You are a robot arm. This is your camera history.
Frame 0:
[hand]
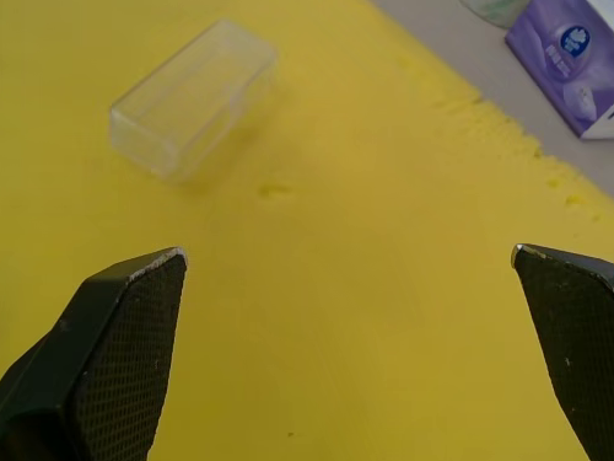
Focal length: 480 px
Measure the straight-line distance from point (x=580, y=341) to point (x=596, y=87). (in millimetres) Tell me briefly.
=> Around 330 millimetres, point to point.
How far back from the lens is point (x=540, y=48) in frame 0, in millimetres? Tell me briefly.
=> About 377 millimetres from the camera.
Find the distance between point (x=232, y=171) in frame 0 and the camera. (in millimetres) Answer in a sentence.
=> Its depth is about 219 millimetres.
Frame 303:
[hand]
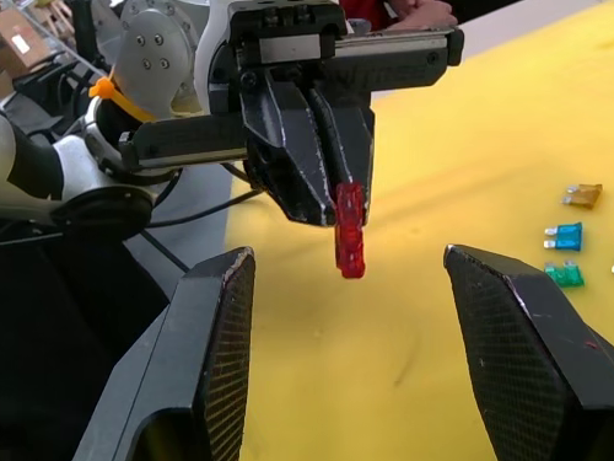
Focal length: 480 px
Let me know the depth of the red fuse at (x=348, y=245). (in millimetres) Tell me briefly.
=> Roughly 95 millimetres from the viewpoint.
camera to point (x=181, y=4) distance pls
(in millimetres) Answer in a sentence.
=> It's 227 millimetres away.
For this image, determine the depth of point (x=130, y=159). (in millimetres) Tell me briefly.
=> Close to 161 millimetres.
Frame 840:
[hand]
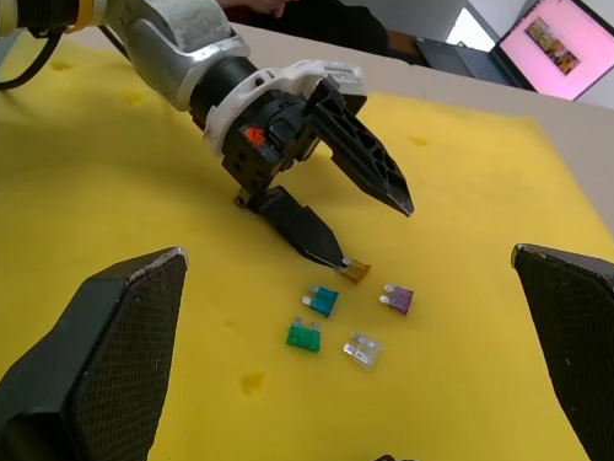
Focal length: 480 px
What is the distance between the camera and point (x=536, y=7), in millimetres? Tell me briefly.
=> Around 1260 millimetres.
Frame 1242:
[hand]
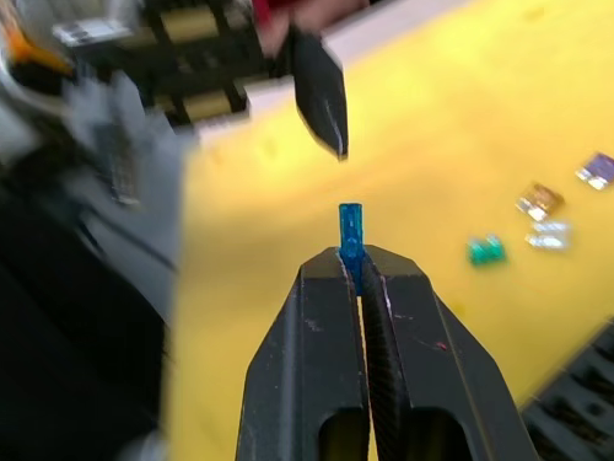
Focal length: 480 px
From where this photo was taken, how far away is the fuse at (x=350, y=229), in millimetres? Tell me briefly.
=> Estimated at 99 millimetres.
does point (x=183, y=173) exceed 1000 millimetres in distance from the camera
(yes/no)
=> No.
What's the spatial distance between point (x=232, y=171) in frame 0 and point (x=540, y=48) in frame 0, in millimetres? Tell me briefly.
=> 293 millimetres
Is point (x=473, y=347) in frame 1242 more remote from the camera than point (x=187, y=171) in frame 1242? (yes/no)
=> No.
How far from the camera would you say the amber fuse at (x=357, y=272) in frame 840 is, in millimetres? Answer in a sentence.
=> The depth is 305 millimetres.
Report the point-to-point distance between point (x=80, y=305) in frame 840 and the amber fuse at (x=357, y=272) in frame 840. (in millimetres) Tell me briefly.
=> Roughly 243 millimetres.
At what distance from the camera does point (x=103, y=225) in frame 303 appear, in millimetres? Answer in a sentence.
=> It's about 316 millimetres away.
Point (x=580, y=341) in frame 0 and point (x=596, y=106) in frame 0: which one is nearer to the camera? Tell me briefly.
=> point (x=580, y=341) in frame 0
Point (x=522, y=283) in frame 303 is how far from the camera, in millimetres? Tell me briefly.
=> Estimated at 75 millimetres.
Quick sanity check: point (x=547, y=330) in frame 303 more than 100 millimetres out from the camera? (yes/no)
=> No.
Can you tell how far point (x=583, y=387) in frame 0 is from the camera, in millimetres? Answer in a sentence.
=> It's about 79 millimetres away.
